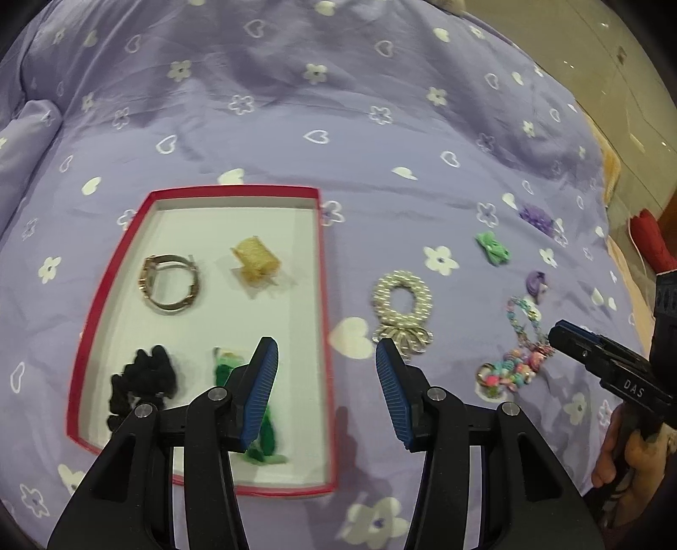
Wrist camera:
**If you measured straight from the scrunchie near x=142, y=383 to the bedspread near x=339, y=105 with a ruler, what would you get?**
47.9 cm

**Tell me which of the bedspread near x=339, y=105 and the shallow box near x=300, y=275 sits nearer to the lens.**
the shallow box

**Okay, the watch near x=168, y=281 versus the scrunchie near x=142, y=383: which one's closer to the camera?**
the scrunchie

